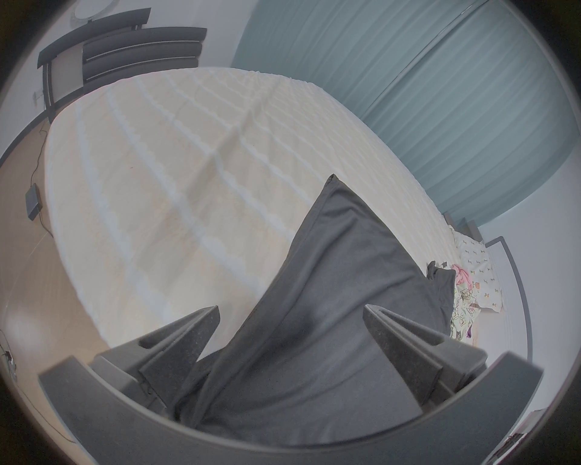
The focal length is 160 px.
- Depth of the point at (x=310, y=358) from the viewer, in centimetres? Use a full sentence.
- The point at (x=310, y=358) lies at roughly 13.8 cm from the camera.
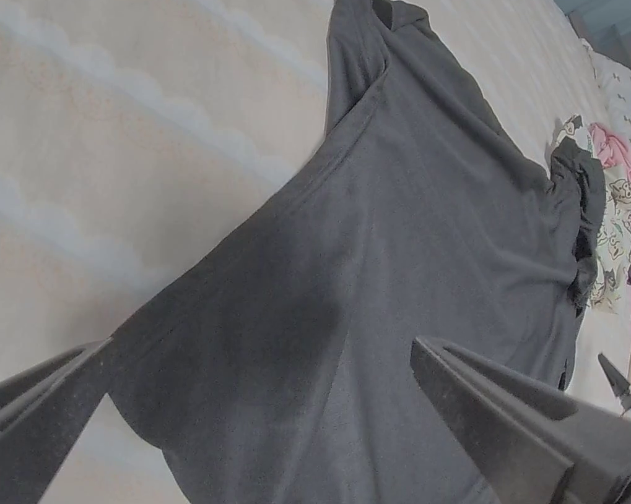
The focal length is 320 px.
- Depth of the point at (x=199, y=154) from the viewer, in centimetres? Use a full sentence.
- The point at (x=199, y=154) lies at roughly 14.1 cm from the camera.
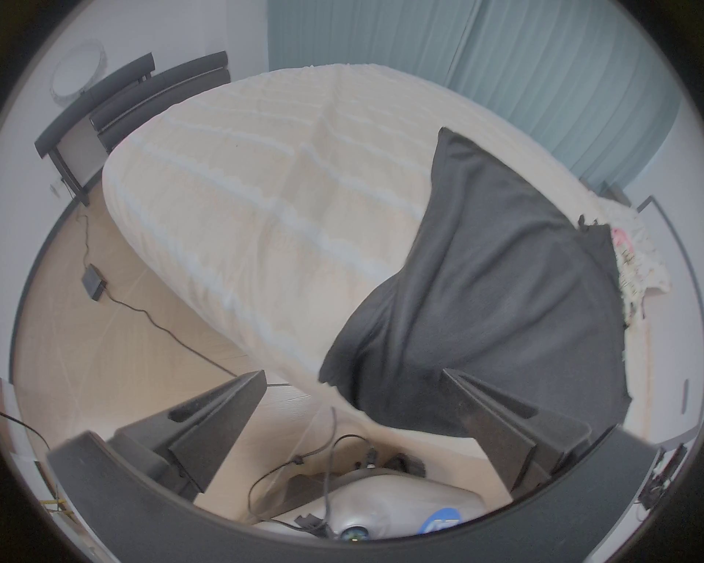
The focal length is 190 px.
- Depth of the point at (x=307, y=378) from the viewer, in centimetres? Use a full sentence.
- The point at (x=307, y=378) lies at roughly 11.4 cm from the camera.
